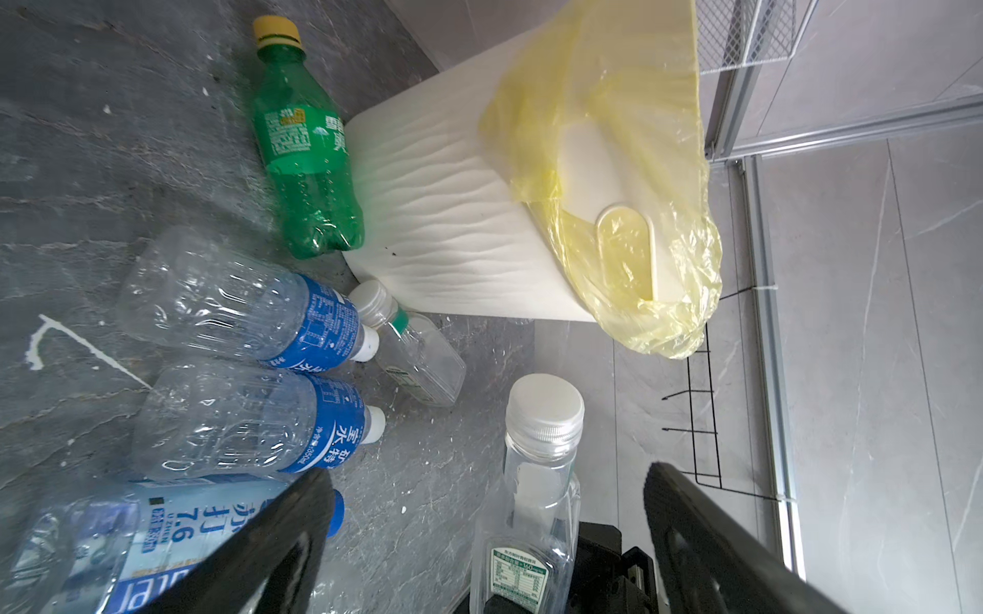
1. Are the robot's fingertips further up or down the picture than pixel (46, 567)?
up
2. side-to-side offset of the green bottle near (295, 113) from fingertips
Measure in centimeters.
13.4 left
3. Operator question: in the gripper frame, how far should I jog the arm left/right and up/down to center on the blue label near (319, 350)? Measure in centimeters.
11.9 left, then 5.6 down
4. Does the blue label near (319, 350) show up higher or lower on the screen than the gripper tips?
higher
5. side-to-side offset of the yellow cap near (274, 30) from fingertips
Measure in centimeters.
15.2 left
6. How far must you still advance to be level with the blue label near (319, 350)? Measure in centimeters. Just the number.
14.0
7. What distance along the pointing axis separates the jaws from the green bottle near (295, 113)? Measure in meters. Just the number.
0.207
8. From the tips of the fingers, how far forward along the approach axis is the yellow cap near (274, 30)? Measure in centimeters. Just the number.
23.9
